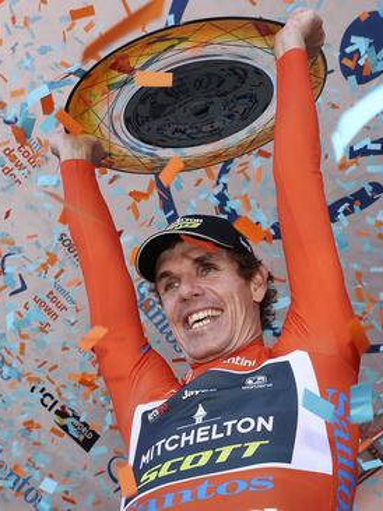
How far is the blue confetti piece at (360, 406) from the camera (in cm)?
253.9
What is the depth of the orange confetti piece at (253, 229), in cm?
335.9
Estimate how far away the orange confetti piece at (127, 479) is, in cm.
266.2
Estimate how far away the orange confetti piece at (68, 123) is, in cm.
350.0
